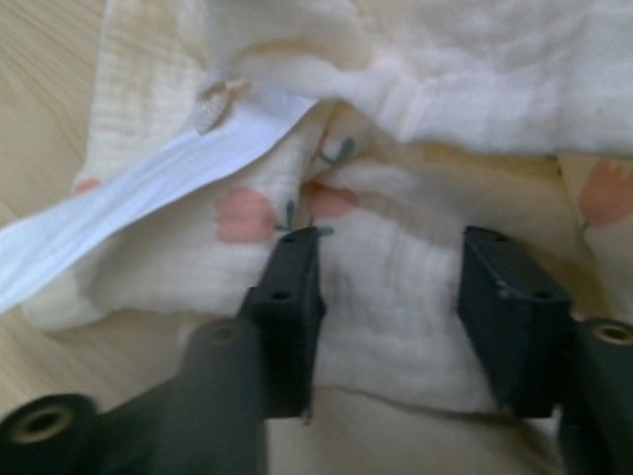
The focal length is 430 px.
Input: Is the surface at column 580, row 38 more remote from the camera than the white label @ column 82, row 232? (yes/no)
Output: no
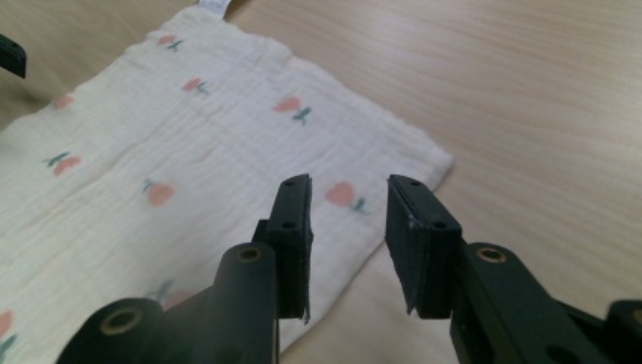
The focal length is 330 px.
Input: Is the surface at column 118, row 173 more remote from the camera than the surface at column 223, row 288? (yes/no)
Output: yes
